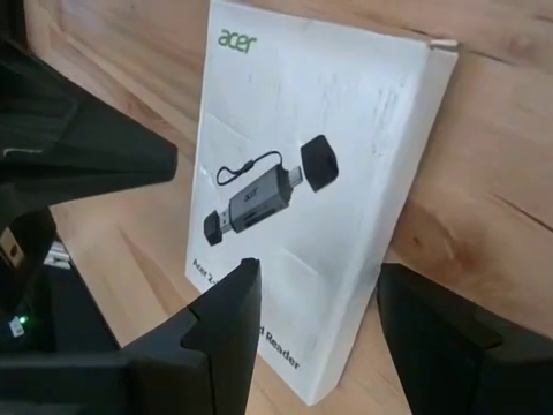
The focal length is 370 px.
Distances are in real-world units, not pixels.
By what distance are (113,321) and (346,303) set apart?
0.286 meters

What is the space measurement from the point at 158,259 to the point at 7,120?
13.1cm

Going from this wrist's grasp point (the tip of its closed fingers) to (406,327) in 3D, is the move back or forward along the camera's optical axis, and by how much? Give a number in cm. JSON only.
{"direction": "back", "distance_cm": 2.6}

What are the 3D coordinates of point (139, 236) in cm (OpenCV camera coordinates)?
(-9.0, 1.9, 24.9)

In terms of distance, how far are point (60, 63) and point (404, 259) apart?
0.327 metres

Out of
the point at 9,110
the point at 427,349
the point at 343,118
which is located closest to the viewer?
the point at 427,349

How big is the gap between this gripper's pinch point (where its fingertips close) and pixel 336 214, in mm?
18

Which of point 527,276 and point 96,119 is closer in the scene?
point 527,276

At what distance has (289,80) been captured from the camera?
4.22 inches

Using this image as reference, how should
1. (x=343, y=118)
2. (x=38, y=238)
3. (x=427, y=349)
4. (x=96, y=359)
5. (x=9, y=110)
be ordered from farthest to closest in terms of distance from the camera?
(x=38, y=238)
(x=9, y=110)
(x=343, y=118)
(x=427, y=349)
(x=96, y=359)

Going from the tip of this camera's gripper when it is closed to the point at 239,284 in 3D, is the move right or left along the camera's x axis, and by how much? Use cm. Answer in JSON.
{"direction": "left", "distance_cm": 2.2}

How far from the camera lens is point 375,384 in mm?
120

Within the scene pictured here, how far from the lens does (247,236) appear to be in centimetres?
13.6

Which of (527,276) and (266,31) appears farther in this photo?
(266,31)

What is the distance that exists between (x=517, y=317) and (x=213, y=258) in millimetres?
110

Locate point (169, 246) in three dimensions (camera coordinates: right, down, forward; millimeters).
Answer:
(-61, 22, 216)

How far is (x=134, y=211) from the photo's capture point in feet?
0.810

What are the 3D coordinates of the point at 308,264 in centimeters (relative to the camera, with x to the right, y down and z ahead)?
(1.0, 1.8, 11.5)

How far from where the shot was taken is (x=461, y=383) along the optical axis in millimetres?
62

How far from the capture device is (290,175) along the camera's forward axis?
0.113 metres

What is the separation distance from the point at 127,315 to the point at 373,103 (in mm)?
276

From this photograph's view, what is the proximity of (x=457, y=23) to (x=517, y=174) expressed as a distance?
36 millimetres

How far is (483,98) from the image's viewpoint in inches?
3.18

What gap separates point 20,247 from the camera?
158mm

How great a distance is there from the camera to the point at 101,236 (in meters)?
0.312

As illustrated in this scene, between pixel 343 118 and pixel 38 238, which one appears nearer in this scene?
pixel 343 118

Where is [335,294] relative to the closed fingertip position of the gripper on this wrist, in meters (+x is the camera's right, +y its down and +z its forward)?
(0.004, 0.007, 0.000)
